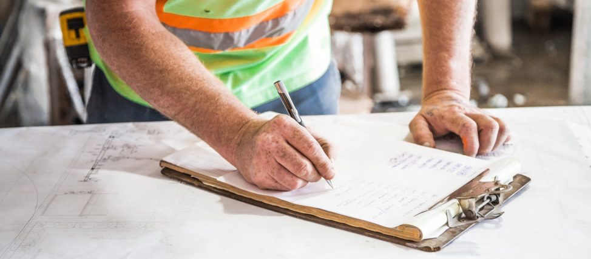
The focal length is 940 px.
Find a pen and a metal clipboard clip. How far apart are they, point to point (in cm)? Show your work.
Pen: pixel (292, 109), depth ~ 103.2 cm
Metal clipboard clip: pixel (477, 199), depth ~ 92.1 cm
Offset in the image plane ~ 20.4 cm
Depth offset = 103.2 - 92.1 = 11.1 cm
Total distance = sqrt(offset in the image plane**2 + depth offset**2) = sqrt(20.4**2 + 11.1**2) = 23.2 cm
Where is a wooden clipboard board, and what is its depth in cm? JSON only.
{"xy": [395, 240], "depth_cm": 88.5}
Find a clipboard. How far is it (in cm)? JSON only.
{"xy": [459, 224], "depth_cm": 90.2}
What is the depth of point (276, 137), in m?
0.961
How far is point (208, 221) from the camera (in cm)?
94.1
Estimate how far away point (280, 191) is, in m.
0.976
